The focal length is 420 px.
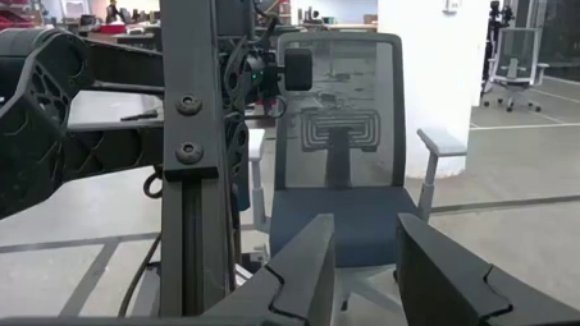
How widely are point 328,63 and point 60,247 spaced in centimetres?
167.8

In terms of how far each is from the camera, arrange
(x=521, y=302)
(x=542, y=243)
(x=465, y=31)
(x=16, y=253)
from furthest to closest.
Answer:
1. (x=465, y=31)
2. (x=16, y=253)
3. (x=542, y=243)
4. (x=521, y=302)

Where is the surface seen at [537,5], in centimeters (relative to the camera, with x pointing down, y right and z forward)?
(-193.2, 302.9, 476.2)

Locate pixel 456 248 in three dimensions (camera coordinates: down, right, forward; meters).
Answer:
(0.017, 0.033, 0.080)

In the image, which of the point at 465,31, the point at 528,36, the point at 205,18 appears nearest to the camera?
the point at 205,18

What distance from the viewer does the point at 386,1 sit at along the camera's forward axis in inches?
90.63

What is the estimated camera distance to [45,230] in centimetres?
228.0

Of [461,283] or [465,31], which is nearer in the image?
[461,283]

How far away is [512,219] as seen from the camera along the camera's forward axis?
6.892 feet

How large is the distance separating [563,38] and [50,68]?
19.548 feet

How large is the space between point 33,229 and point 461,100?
2514mm

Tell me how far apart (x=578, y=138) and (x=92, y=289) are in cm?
356.0

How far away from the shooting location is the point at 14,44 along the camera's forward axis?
0.272 meters

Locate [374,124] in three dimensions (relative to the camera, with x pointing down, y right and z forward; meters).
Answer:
(-0.115, 0.255, 1.224)

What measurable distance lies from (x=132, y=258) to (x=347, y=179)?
119.9 centimetres

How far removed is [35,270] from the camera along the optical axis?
76.58 inches

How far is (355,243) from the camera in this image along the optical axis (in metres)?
0.994

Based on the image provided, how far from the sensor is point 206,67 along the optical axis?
0.162 m

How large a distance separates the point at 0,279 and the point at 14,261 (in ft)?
0.438

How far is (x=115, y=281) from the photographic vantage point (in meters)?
1.812

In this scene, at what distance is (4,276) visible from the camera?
1.910 meters

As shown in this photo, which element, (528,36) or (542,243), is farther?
(528,36)

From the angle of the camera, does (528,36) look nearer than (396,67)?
No
